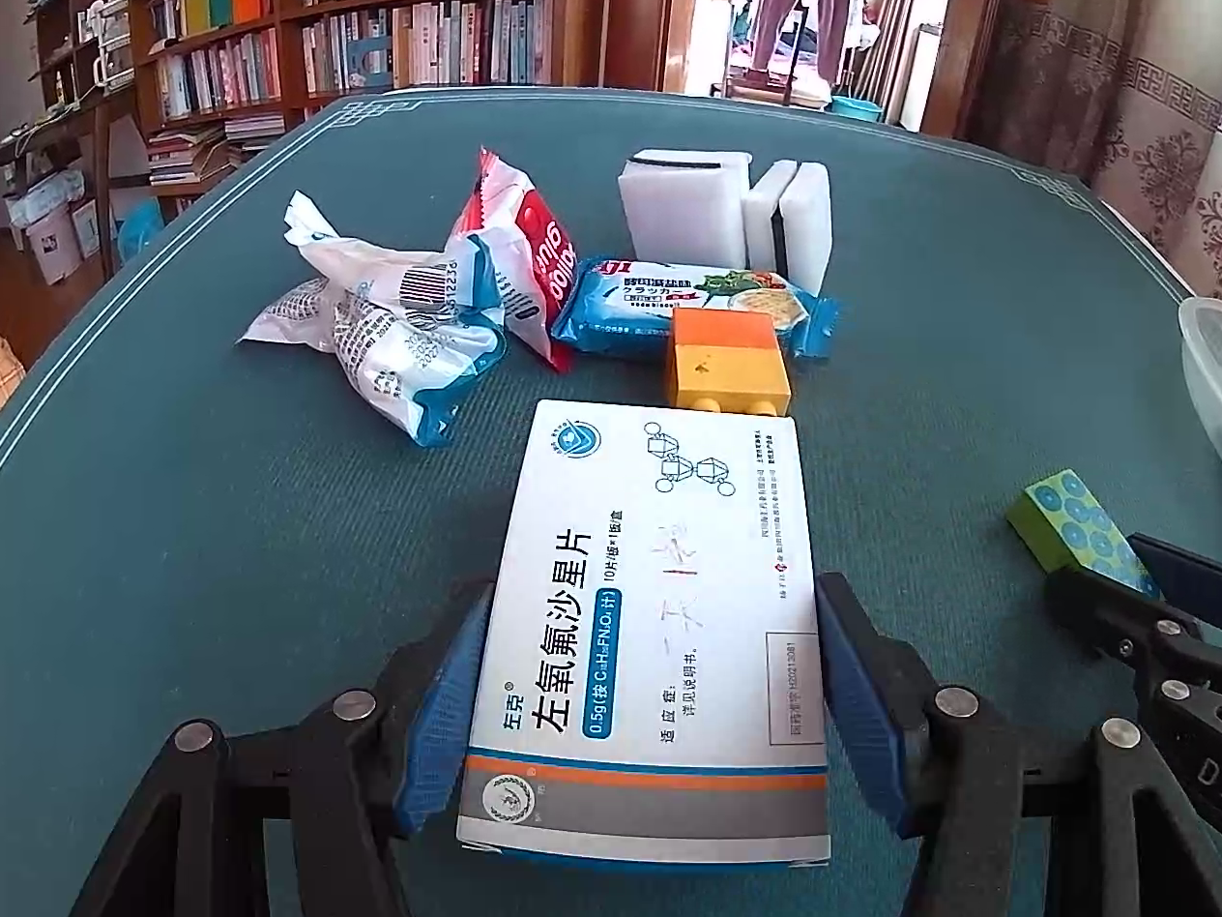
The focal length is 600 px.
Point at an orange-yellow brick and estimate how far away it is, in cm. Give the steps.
Position in the image: (729, 365)
Endpoints: (667, 357), (784, 365)
Apparent span = √((784 − 667)² + (365 − 357)²) = 117 px
Physical span ≈ 3.4 cm
Depth = focal length × physical span / apparent span = 600 × 3.4 / 117 = 17.4 cm
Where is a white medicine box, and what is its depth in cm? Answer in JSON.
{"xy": [656, 573], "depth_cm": 11.4}
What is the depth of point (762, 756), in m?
0.091
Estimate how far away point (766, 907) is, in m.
0.093
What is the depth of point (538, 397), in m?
0.195
